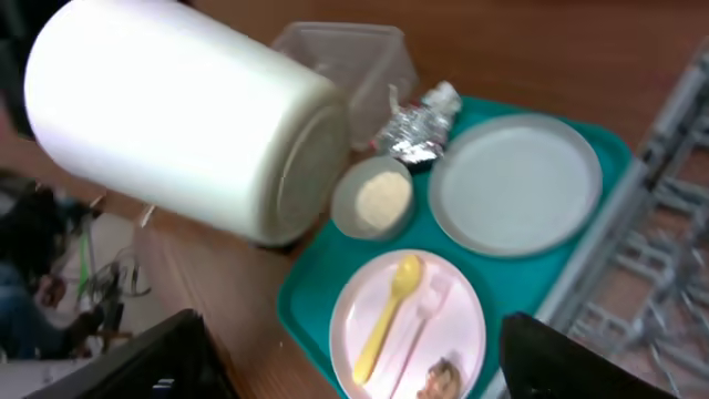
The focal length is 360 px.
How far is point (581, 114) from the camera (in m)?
0.43
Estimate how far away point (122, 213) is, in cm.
87.5
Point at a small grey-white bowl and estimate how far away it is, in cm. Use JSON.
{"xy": [380, 164], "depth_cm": 50.8}
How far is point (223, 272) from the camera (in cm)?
63.9
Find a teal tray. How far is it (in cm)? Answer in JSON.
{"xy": [513, 282], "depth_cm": 38.0}
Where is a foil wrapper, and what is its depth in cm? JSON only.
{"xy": [412, 139], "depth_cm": 48.6}
